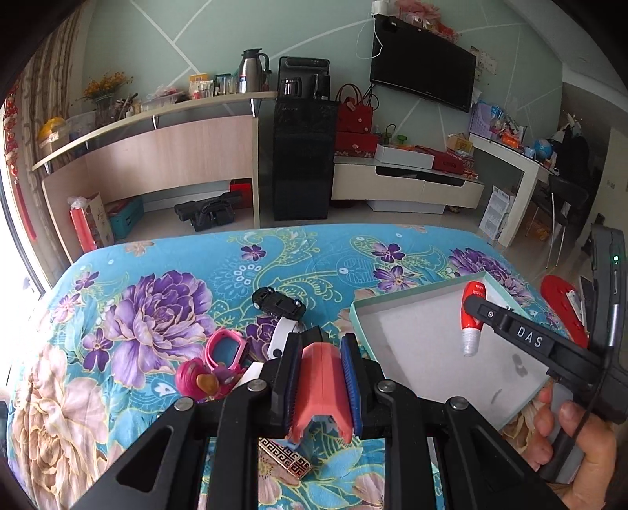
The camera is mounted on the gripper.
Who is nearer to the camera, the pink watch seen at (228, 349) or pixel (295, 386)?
pixel (295, 386)
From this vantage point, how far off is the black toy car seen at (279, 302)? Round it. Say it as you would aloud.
thirty-one centimetres
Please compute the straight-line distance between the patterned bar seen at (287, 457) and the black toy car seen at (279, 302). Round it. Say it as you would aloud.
nineteen centimetres
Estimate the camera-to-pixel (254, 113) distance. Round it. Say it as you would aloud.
seventy-nine centimetres
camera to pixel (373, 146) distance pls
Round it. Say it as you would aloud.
one hundred thirty-eight centimetres
